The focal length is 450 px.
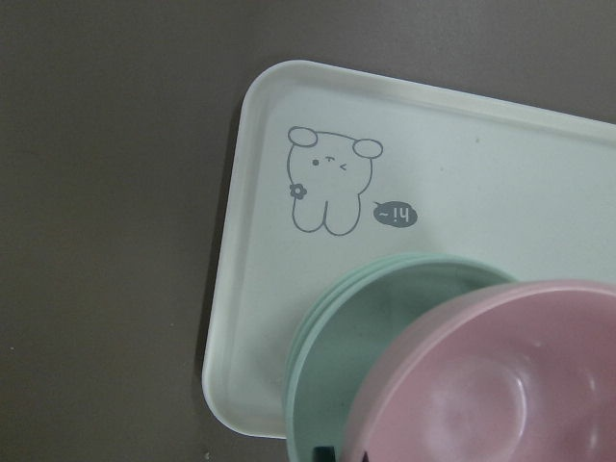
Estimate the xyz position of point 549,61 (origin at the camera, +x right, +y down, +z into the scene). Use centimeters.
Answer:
(15.9, -11.4, 29.5)

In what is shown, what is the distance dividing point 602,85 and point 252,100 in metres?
0.235

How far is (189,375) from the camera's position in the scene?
0.266 metres

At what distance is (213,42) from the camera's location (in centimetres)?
26.6

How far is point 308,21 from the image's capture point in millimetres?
273

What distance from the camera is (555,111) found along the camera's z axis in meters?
0.296

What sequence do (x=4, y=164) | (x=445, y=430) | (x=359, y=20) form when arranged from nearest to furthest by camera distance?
1. (x=445, y=430)
2. (x=4, y=164)
3. (x=359, y=20)

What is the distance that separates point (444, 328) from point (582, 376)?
3.30 inches

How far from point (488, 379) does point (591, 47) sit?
0.238 m

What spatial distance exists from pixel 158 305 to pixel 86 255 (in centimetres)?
5.0

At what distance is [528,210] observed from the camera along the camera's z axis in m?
0.294

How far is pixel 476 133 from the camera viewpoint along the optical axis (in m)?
0.288

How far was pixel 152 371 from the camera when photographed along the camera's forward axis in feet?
0.863

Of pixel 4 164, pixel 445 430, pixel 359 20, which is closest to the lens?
pixel 445 430

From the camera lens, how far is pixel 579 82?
0.298 m

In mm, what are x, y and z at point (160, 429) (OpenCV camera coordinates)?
(-87, 116, 264)

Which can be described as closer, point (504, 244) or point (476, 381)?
point (476, 381)

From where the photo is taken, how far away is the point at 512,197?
11.51 inches

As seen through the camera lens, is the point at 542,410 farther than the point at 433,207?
No

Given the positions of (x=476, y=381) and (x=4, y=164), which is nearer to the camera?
(x=476, y=381)

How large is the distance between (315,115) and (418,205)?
0.086 meters

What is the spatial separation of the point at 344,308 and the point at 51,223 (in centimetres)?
17.4

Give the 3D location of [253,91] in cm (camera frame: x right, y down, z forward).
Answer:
(-3.2, -8.2, 25.9)
